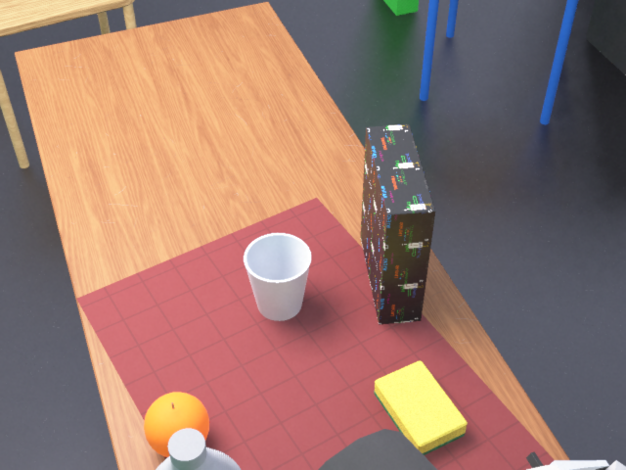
Prompt: Work out how far the sponge seen at [420, 407] is from the camera's viewpoint.
Response: 1065 mm

Prompt: What's the distance from my viewpoint to the cup seen at [278, 265]?
Response: 1212 mm

Prompt: Who is nearer to the camera, point [435, 414] or point [457, 277]?
Response: point [435, 414]

Prompt: How far back from the lens is the box seen at [395, 223]?
Response: 1054 mm

